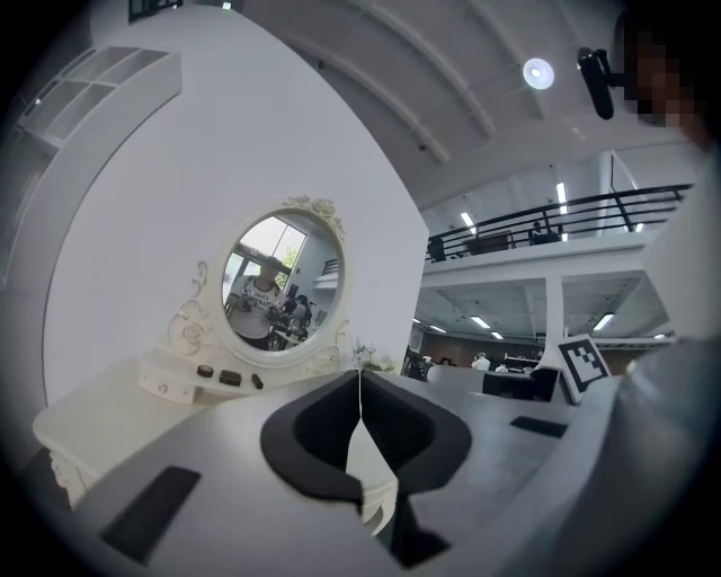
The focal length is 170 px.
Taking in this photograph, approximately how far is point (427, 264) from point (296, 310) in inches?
130.85

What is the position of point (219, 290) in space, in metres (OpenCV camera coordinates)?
(-0.468, 0.007, 0.480)

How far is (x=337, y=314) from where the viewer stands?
74.3 cm

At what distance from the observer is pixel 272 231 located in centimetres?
61.0

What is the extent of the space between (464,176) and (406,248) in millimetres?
3916

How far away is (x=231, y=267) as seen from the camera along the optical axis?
51.4 cm

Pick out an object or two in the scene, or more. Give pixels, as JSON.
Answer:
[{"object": "table", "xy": [101, 411]}]

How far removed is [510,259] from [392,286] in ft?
7.060

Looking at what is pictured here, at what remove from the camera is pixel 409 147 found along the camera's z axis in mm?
3324

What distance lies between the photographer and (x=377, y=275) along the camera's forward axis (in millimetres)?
909

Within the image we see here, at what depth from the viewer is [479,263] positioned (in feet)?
7.642

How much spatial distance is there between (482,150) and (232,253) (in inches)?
192.38

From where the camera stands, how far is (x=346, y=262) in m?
0.783

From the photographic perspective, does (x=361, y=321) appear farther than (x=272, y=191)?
Yes

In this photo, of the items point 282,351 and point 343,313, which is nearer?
point 282,351

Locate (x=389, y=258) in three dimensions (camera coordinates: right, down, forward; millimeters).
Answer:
(180, -172, 974)

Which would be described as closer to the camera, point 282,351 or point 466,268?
point 282,351

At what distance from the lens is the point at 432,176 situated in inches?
149.58
